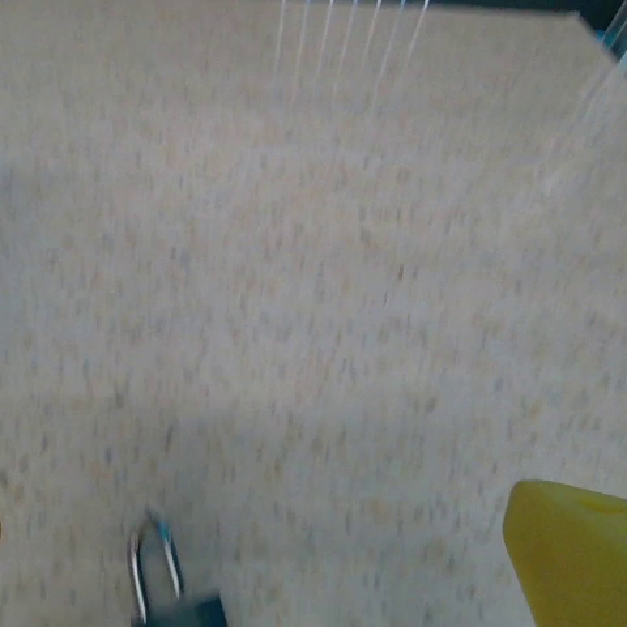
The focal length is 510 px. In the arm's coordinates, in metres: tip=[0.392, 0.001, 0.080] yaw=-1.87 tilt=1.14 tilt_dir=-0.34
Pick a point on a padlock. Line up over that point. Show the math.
Padlock: pixel (158, 580)
Spot straight below the gripper: (230, 588)
Error right in the picture ~ -0.021 m
Error up in the picture ~ 0.002 m
Picture right, in the arm's axes = (cos(yaw), sin(yaw)) = (cos(-1.87), sin(-1.87)) = (-0.295, -0.956)
Picture up, in the arm's axes = (-sin(yaw), cos(yaw)) = (0.956, -0.295)
Move = error right * picture right + error up * picture up = -0.021 * (-0.295, -0.956) + 0.002 * (0.956, -0.295) = (0.008, 0.019) m
New position = tip + move = (0.392, 0.001) + (0.008, 0.019) = (0.400, 0.020) m
Length of the move = sqrt(0.008**2 + 0.019**2) = 0.021 m
Lined up before the move (within 0.02 m)? 0.021 >= 0.02, so no
